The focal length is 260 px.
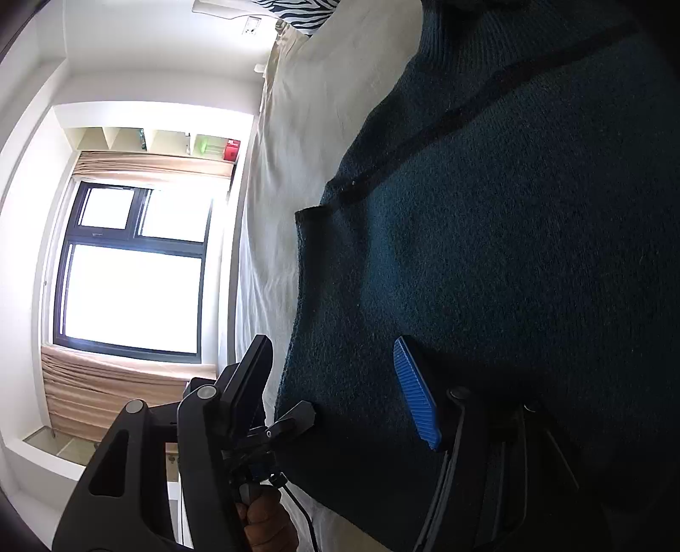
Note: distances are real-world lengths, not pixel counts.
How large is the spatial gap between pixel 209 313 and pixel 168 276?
22.95 inches

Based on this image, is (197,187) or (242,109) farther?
(197,187)

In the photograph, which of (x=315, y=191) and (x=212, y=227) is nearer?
(x=315, y=191)

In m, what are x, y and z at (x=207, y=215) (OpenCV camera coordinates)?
(-1.358, -0.634, 2.487)

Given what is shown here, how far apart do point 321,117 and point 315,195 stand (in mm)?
123

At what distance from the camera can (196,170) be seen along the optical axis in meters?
2.238

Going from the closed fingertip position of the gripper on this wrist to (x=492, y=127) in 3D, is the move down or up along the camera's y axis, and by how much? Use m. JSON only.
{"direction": "up", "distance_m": 0.108}

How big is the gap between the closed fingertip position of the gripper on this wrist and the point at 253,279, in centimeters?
42.7

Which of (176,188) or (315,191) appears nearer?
(315,191)

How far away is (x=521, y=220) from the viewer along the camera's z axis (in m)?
0.084

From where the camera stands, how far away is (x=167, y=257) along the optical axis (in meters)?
2.277

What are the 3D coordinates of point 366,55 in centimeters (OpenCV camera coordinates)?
(3.6, -25.3, 22.0)

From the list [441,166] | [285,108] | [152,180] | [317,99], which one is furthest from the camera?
[152,180]

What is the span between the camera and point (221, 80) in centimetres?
161.0

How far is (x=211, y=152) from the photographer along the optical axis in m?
2.235

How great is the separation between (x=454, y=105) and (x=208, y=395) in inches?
7.01

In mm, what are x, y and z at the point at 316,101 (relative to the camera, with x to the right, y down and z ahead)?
(-28, -268, 337)

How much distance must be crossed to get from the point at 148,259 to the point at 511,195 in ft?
9.459

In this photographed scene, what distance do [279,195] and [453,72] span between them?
35.5 centimetres

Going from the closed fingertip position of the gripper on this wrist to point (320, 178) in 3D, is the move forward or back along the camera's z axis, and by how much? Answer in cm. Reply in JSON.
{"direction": "forward", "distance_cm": 16.4}

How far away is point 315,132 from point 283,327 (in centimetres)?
27.6

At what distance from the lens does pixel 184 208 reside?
2.381 m

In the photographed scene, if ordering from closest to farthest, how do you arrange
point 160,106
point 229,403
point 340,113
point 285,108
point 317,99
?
point 229,403
point 340,113
point 317,99
point 285,108
point 160,106

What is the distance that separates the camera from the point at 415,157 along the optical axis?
0.140 meters

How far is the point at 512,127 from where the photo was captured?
8.5cm

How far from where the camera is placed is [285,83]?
0.555m

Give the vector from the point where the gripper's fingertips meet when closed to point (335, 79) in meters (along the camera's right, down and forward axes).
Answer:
(-0.001, -0.310, 0.160)
